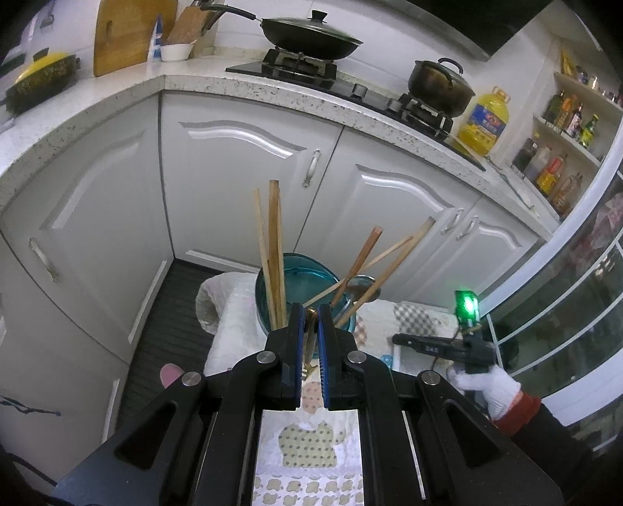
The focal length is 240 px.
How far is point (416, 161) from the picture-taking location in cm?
51.1

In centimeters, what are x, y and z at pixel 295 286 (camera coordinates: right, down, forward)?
(-1.6, 4.1, 31.0)

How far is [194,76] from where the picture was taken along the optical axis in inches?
14.25

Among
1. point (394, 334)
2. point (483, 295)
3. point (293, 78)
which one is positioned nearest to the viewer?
point (394, 334)

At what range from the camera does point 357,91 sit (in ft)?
1.59

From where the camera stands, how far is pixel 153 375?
60.6cm

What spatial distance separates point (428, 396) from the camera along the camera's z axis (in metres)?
0.06

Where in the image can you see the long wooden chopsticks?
(275, 248)

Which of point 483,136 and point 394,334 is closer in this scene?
point 394,334

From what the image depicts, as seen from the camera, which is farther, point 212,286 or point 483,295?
point 483,295

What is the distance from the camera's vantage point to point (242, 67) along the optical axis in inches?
17.65

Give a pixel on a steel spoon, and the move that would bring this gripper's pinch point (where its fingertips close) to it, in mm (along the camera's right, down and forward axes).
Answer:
[356,288], offset (57, 4, 143)

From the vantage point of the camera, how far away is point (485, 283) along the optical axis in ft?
2.80

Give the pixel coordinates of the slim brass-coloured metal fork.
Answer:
(310, 343)

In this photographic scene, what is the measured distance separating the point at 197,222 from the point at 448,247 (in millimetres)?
841

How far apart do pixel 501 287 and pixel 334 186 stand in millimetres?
909

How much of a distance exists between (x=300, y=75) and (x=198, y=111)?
0.30 m

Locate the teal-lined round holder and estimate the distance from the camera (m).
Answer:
(305, 283), 0.313 m

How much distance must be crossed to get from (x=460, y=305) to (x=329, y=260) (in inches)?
21.47

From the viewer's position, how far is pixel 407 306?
1.536ft

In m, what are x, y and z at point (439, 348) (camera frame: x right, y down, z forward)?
(0.183, 0.131, 0.279)
